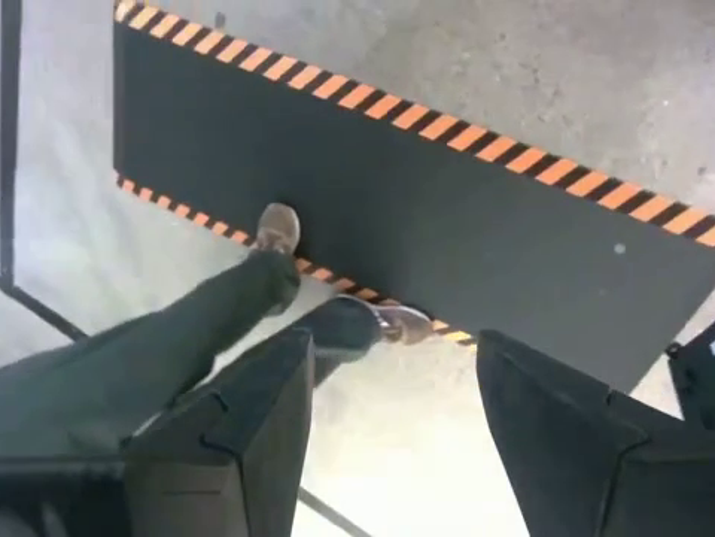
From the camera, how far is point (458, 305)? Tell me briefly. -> The camera is 114.5 cm from point (458, 305).
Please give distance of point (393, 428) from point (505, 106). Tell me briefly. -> The distance is about 90.1 cm.
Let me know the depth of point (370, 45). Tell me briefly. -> Point (370, 45) sits about 100.3 cm away.
